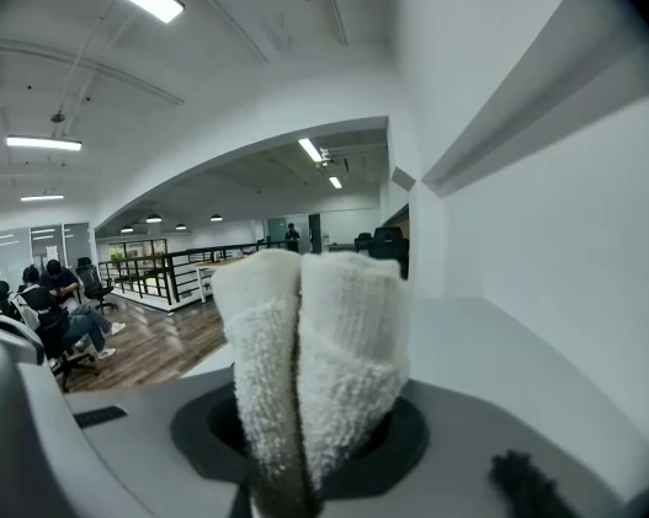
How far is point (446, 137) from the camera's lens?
2.520 feet

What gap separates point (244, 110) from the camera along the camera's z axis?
5.716 ft

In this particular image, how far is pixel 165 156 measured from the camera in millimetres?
2143

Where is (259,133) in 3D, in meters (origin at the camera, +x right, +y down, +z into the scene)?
(-0.675, -1.372, 1.727)

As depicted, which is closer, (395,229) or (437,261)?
(437,261)

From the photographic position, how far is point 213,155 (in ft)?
6.217

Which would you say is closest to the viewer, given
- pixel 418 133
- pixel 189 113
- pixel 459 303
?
pixel 459 303

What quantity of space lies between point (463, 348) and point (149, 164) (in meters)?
4.366

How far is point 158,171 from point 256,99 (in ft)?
6.716

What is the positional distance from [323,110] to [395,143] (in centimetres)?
78.4

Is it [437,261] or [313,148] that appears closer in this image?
[437,261]

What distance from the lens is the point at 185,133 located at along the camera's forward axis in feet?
6.564

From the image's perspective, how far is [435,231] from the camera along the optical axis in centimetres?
135.6

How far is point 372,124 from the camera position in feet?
5.196

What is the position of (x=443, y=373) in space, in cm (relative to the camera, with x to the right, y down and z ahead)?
(27.8, 25.5, 34.5)

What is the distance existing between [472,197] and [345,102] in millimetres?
1432

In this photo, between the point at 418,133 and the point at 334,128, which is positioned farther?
the point at 334,128

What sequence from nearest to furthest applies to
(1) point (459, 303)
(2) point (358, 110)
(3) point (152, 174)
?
(1) point (459, 303), (2) point (358, 110), (3) point (152, 174)

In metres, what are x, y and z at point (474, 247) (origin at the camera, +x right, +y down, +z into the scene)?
(0.819, -0.069, 0.878)

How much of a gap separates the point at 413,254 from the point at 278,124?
72.55 inches

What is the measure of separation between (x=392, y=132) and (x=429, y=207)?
70.2 cm

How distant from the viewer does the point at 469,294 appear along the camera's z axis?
910mm

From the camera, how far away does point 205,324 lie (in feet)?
7.071
